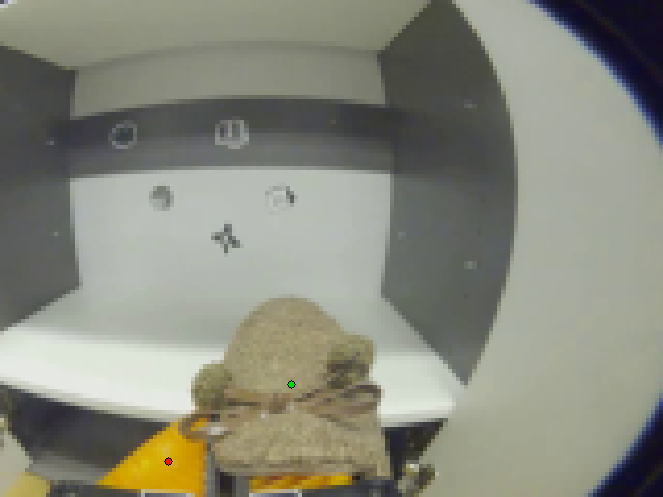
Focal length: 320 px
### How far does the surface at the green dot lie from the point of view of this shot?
It's about 114 millimeters away.

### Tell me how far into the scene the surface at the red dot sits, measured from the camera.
Maybe 75 millimeters.

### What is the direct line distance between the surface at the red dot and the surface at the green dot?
About 59 millimeters, straight-line.

